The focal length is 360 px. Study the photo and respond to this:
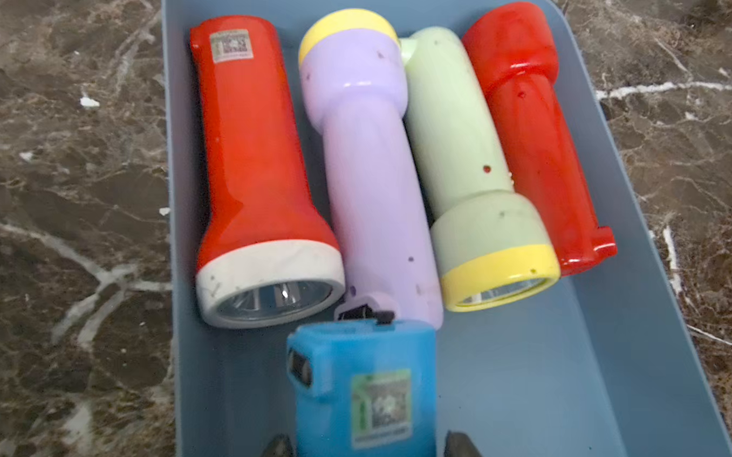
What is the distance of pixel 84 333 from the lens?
0.13 metres

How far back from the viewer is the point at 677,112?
25.9cm

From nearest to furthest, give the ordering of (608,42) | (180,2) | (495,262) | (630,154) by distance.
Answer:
(495,262) < (180,2) < (630,154) < (608,42)

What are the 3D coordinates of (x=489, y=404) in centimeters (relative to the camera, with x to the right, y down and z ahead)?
(5.4, 7.2, 15.3)

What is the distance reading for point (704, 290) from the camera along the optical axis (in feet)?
0.69

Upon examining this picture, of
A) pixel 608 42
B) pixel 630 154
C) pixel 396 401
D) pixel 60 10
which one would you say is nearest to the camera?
pixel 396 401

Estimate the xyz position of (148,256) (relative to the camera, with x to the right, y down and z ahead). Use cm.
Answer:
(-8.6, 1.1, 14.3)

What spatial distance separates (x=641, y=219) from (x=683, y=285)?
0.09 metres

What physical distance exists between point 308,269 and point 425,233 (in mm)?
49

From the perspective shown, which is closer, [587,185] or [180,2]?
[180,2]

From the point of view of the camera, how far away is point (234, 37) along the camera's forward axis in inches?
5.89

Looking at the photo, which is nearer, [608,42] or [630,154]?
[630,154]

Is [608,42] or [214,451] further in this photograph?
[608,42]

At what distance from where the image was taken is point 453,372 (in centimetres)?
15.4

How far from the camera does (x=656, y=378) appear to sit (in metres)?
0.15

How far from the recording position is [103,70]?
166 mm

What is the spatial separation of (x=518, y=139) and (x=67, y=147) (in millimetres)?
192

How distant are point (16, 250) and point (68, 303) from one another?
0.03 meters

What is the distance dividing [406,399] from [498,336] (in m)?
0.10

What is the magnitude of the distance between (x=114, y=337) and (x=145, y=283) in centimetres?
2.1

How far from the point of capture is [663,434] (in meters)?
0.15

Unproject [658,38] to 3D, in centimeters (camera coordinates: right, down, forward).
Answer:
(22.3, -13.5, 28.4)

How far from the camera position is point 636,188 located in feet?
0.73
